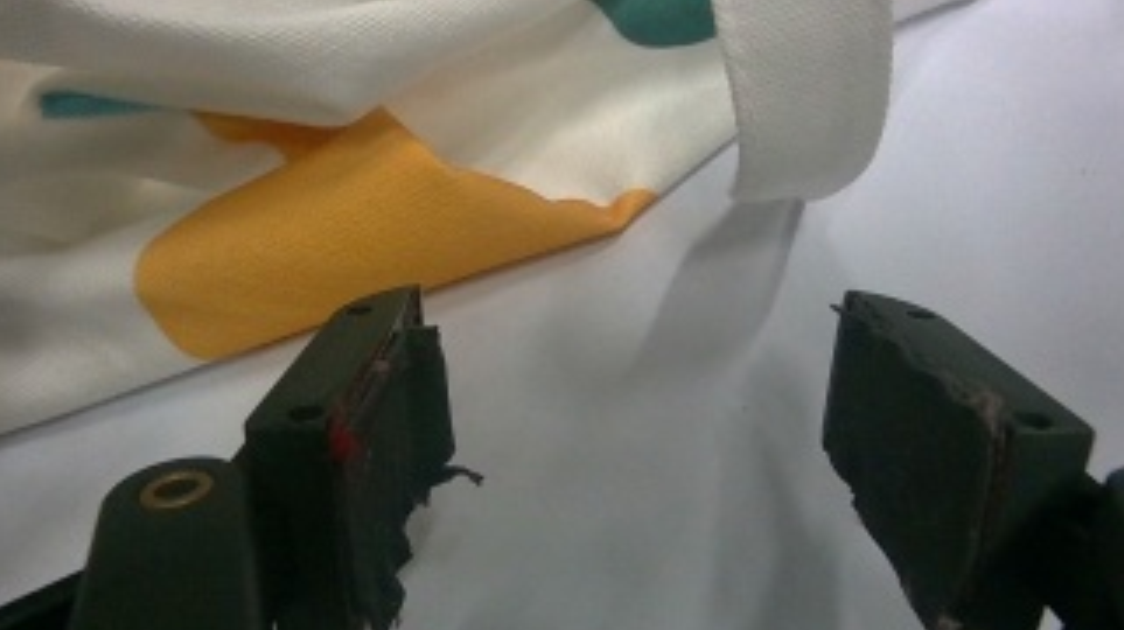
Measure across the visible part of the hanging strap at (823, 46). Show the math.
True size ≈ 2.2 cm
Edge pixels: (723, 54), (891, 41)
Size in pixels = √((891 − 723)² + (54 − 41)²) = 169 px
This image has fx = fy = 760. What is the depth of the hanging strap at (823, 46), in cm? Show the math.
Distance from the camera = focal length × true size / size in pixels = 760 × 2.2 / 169 = 9.9 cm
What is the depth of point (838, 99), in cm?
10.4
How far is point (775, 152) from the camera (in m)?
0.109
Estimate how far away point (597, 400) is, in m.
0.136
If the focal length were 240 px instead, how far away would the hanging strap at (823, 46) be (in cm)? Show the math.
Distance from the camera = focal length × true size / size in pixels = 240 × 2.2 / 169 = 3.1 cm
